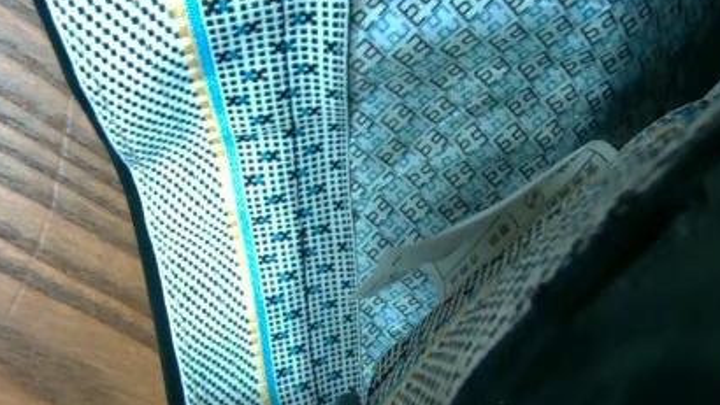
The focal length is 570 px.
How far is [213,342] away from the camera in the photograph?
0.428ft

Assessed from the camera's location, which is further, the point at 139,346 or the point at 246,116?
the point at 139,346

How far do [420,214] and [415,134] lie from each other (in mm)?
18

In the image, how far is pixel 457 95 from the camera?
115 millimetres

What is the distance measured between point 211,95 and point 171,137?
0.040ft

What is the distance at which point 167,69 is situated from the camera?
10.4 cm

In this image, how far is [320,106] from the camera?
11.1 centimetres

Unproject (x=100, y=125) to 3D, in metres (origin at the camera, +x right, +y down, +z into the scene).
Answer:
(-0.048, -0.014, 0.108)

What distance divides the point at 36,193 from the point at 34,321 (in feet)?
0.10

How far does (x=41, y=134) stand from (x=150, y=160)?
0.80 inches

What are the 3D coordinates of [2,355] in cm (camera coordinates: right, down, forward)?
(-8.0, 3.4, 12.8)

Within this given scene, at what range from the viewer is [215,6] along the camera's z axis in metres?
0.10

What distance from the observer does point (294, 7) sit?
102mm

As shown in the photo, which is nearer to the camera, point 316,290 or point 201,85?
point 201,85

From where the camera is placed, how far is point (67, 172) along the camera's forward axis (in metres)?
0.11

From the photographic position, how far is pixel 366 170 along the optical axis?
0.12m

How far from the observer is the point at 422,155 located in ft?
0.39

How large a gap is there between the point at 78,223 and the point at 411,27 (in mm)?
78

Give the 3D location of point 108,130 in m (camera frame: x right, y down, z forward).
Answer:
(-0.047, -0.013, 0.108)

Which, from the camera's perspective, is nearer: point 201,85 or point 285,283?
point 201,85

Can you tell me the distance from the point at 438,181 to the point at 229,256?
4.7 centimetres
